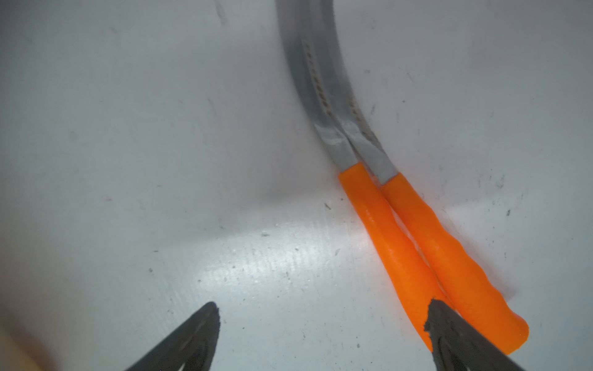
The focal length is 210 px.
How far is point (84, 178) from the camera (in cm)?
10.8
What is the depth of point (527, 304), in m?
0.156
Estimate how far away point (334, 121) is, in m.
0.111
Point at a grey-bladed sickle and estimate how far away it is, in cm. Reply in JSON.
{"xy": [301, 63], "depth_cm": 10.1}
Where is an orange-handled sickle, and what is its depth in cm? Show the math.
Position in the image: (478, 302)
Opposite edges: (383, 186), (518, 348)
Apparent size = √((518 - 383)² + (348 - 186)²) = 211 px
Physical size ≈ 12.4 cm
Distance = focal length · physical size / apparent size = 210 · 12.4 / 211 = 12.3 cm
